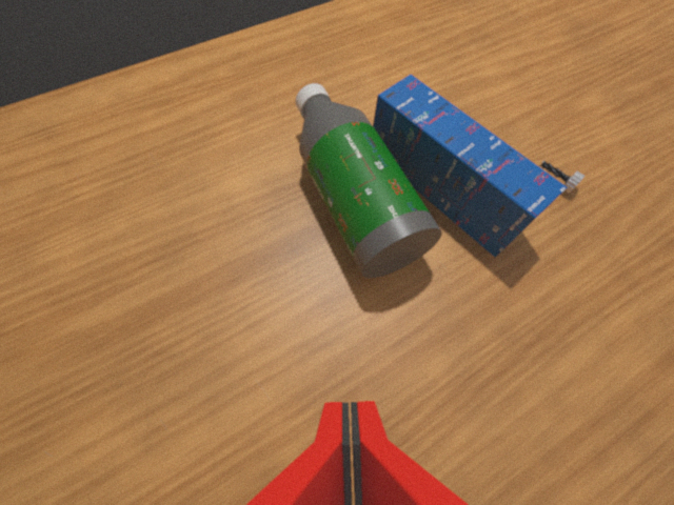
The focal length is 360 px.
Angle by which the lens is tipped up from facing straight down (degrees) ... 26 degrees
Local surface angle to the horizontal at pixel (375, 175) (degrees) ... 0 degrees
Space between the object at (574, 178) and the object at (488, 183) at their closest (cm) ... 5.9 centimetres
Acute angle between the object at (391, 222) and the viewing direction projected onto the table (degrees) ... 28 degrees
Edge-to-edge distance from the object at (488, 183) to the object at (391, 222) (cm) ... 0.6 centimetres
